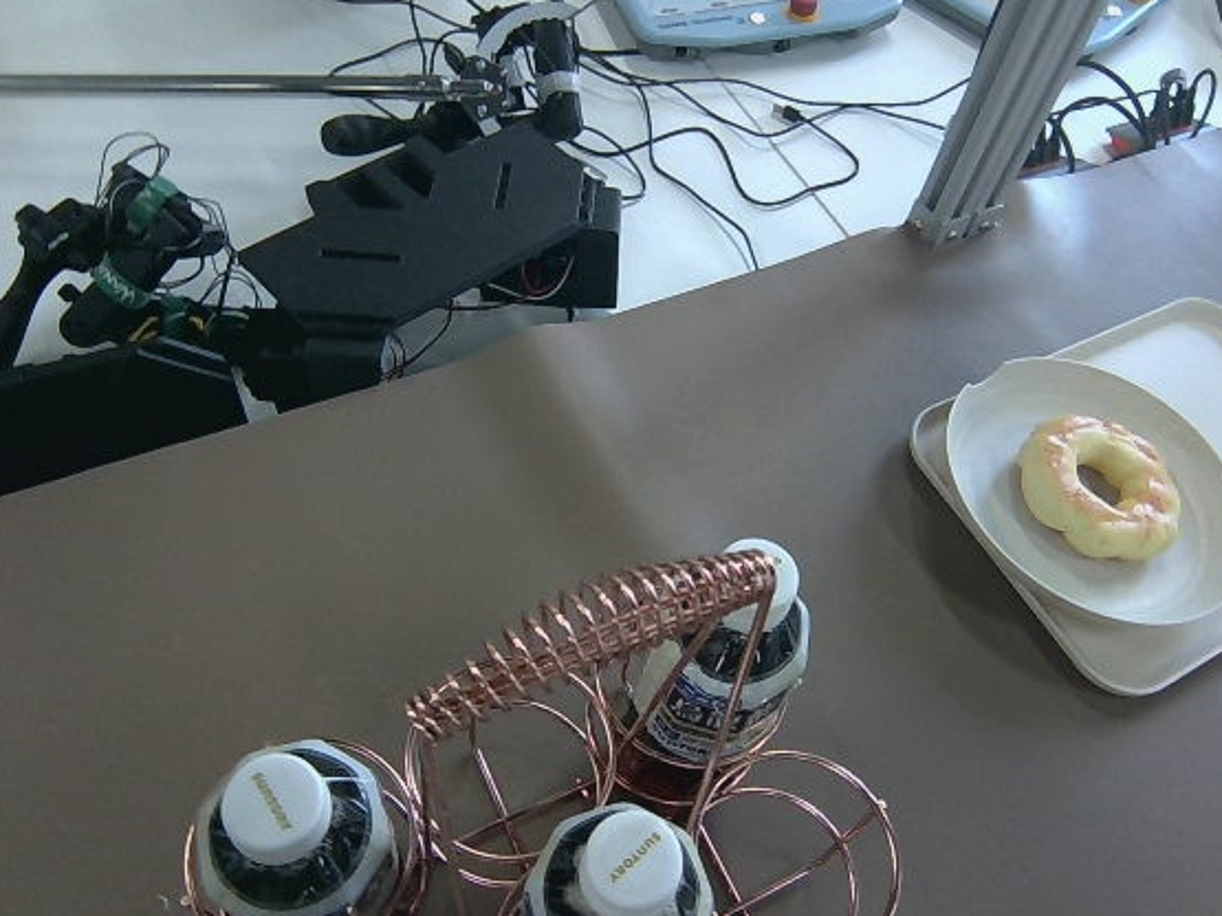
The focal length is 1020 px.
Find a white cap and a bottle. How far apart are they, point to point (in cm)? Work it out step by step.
White cap: pixel (278, 809), depth ≈ 31.4 cm
Bottle: pixel (615, 908), depth ≈ 30.3 cm
Offset in the image plane ≈ 10.6 cm
Depth offset = 31.4 − 30.3 = 1.1 cm
Straight-line distance = √(offset in the image plane² + depth offset²) = √(10.6² + 1.1²) = 10.7 cm
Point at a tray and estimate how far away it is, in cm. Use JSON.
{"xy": [1187, 349], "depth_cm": 75.0}
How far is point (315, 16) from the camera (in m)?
1.014
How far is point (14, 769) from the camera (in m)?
0.511
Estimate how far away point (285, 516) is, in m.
0.602
